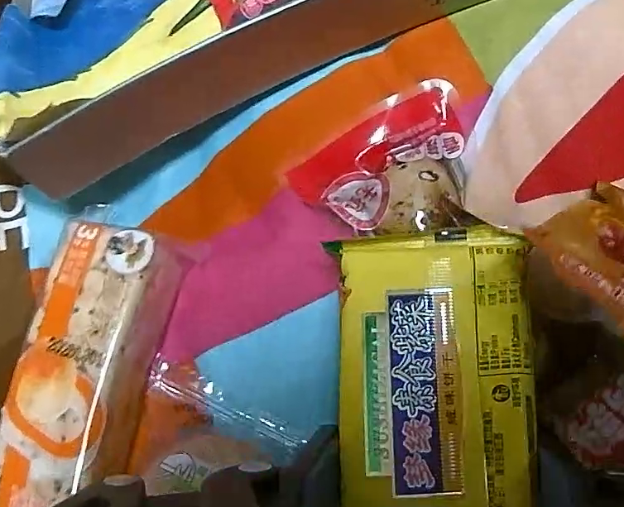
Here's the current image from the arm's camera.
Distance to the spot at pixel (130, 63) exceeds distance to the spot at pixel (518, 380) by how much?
~12.1 cm
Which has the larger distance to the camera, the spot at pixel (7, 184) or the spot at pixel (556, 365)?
The spot at pixel (7, 184)
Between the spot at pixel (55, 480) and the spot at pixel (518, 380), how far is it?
~12.5 cm
